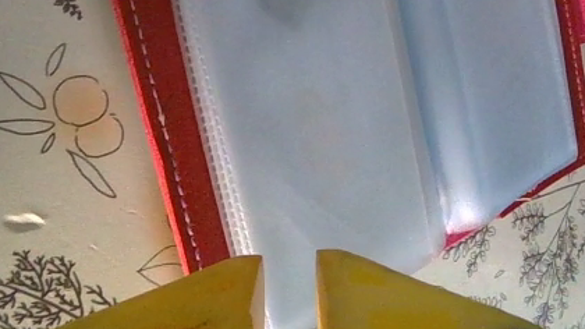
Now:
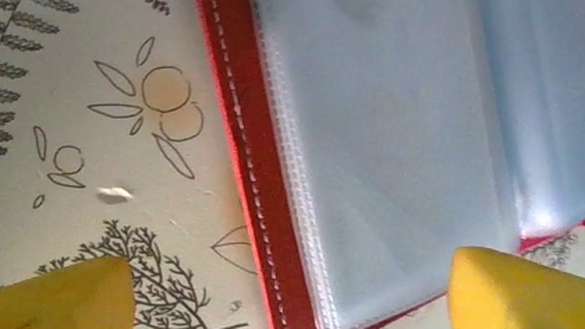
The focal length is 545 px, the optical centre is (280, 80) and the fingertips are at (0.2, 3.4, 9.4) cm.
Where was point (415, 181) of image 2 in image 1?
[347, 186]
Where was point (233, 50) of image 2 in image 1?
[155, 56]
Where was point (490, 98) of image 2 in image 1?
[413, 98]
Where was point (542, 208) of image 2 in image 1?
[464, 204]
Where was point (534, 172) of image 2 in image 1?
[455, 169]
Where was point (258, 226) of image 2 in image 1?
[189, 244]
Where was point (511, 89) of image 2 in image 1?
[431, 89]
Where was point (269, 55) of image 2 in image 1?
[194, 59]
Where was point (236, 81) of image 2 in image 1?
[159, 89]
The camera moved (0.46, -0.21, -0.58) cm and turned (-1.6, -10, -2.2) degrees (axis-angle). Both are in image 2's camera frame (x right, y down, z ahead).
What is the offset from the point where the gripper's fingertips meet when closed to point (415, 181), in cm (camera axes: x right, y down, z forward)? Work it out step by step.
Same point in image 1: (347, 186)
Lens distortion: small
With the camera's turn undone = (347, 186) rotated by (1.6, 10, 2.2) degrees = (442, 178)
Disparity in x = 442 - 415 = 27 px
Pixels from centre = 442 - 280 = 162 px
Depth = (focal length * move right - pixels from centre * move ahead) / disparity = (545 * 0.46 - 162 * (-0.58)) / 27 = (250.7 - (-93.96)) / 27 = 344.66 / 27 = 12.8 cm
Right of the camera = (x - centre x) * depth / focal length = (415 - 280) * 12.8 / 545 = 3.2 cm
Down from the camera = (y - centre y) * depth / focal length = (181 - 80) * 12.8 / 545 = 2.4 cm
Offset = (right, down, depth) - fingertips = (3.2, 2.4, 12.8) - (0.2, 3.4, 9.4) = (3.0, -1.0, 3.4) cm
If I closed now, would that point be between the fingertips? no
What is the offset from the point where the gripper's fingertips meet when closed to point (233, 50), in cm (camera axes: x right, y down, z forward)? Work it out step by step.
Same point in image 1: (155, 56)
Lens distortion: small
With the camera's turn undone = (155, 56) rotated by (1.6, 10, 2.2) degrees = (253, 39)
Disparity in x = 253 - 233 = 20 px
Pixels from centre = 253 - 280 = -27 px
Depth = (focal length * move right - pixels from centre * move ahead) / disparity = (545 * 0.46 - (-27) * (-0.58)) / 20 = (250.7 - 15.66) / 20 = 235.04 / 20 = 11.8 cm
Right of the camera = (x - centre x) * depth / focal length = (233 - 280) * 11.8 / 545 = -1.0 cm
Down from the camera = (y - centre y) * depth / focal length = (50 - 80) * 11.8 / 545 = -0.6 cm
Offset = (right, down, depth) - fingertips = (-1.0, -0.6, 11.8) - (0.2, 3.4, 9.4) = (-1.2, -4.0, 2.4) cm
If I closed now, would that point be between the fingertips? no
